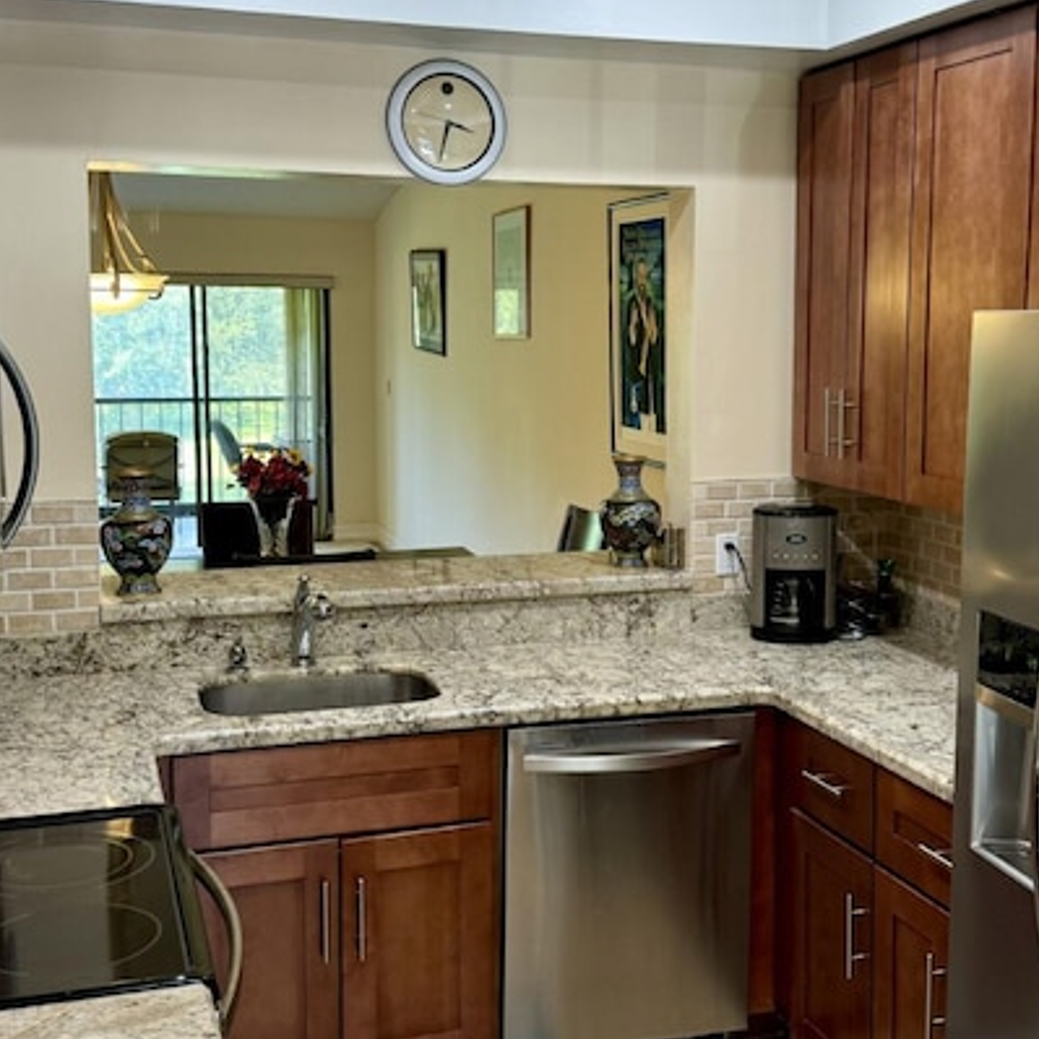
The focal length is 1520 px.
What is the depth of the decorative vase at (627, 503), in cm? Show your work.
Opposite edges: (629, 455), (629, 566)
True size ≈ 29.1 cm
Apparent size = 566 − 455 = 111 px
Depth = focal length × true size ÷ apparent size = 1520 × 29.1 ÷ 111 = 398.5 cm
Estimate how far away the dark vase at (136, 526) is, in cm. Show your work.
Opposite edges: (134, 470), (134, 597)
True size ≈ 29.6 cm
Apparent size = 597 − 470 = 127 px
Depth = focal length × true size ÷ apparent size = 1520 × 29.6 ÷ 127 = 354.3 cm
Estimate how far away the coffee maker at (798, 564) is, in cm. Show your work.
Opposite edges: (793, 501), (793, 643)
True size ≈ 35.7 cm
Apparent size = 643 − 501 = 142 px
Depth = focal length × true size ÷ apparent size = 1520 × 35.7 ÷ 142 = 382.1 cm
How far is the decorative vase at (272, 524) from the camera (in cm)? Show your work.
Opposite edges: (276, 490), (276, 559)
True size ≈ 22.8 cm
Apparent size = 559 − 490 = 69 px
Depth = focal length × true size ÷ apparent size = 1520 × 22.8 ÷ 69 = 502.3 cm
